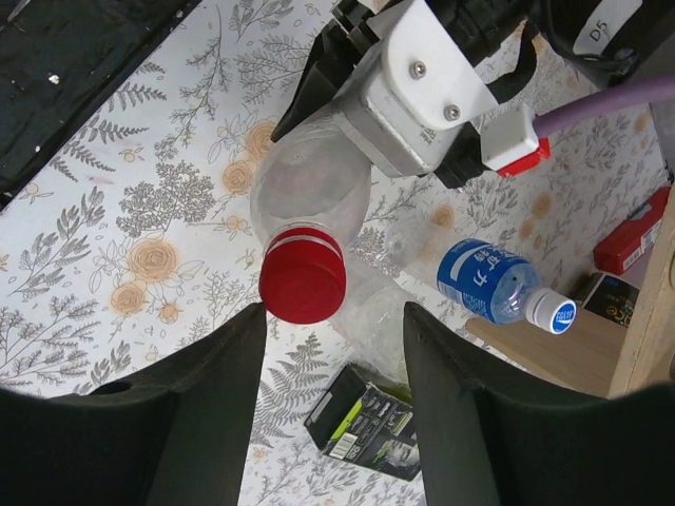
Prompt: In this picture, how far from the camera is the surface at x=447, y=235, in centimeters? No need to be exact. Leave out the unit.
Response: 42

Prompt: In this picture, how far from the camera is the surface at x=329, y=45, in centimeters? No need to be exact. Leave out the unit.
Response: 20

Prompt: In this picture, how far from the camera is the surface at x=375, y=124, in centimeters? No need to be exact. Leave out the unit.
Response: 14

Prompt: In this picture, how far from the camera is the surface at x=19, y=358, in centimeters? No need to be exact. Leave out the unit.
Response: 34

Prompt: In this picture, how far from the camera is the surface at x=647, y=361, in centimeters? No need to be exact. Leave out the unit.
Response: 40

